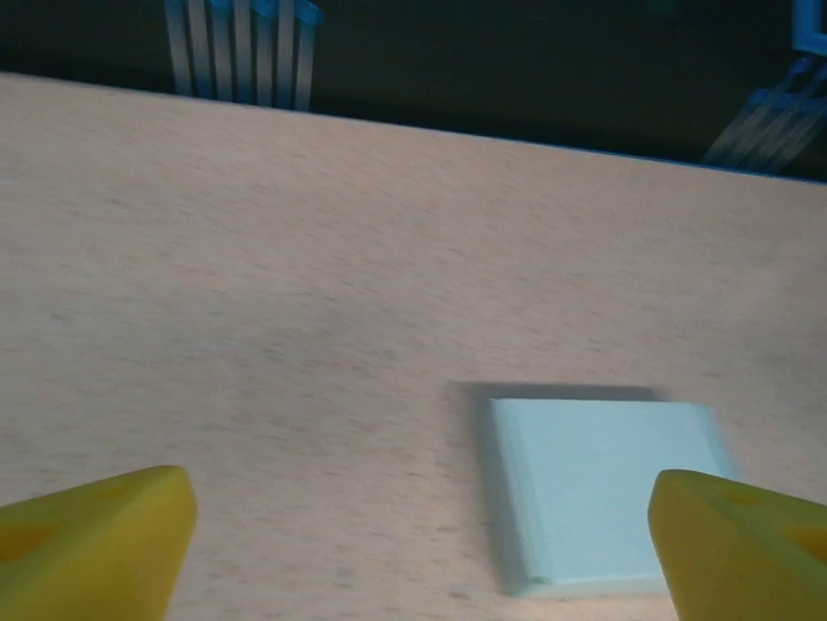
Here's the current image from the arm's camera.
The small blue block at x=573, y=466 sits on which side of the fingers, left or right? Right
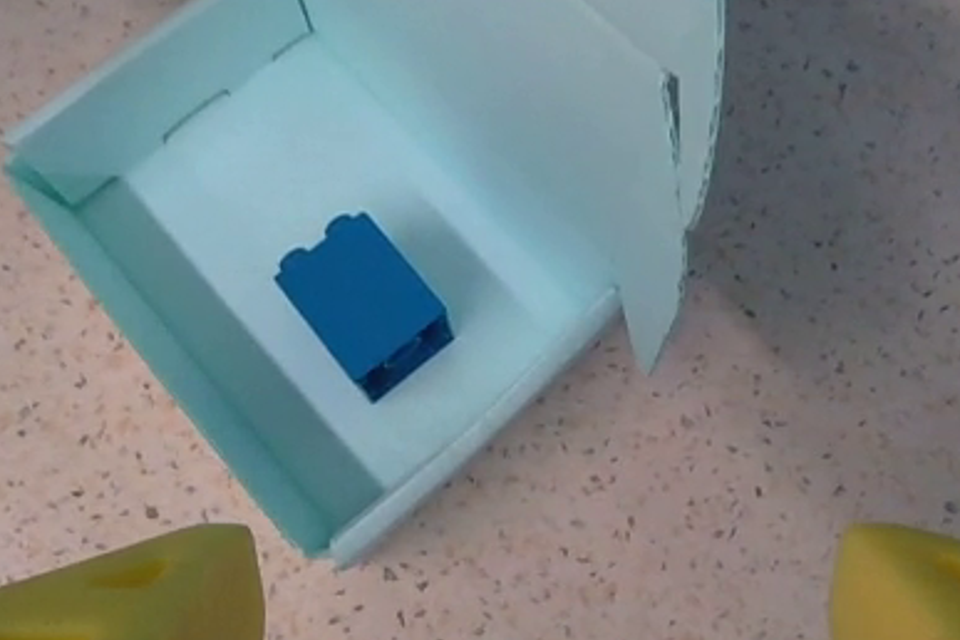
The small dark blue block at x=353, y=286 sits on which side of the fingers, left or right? Left
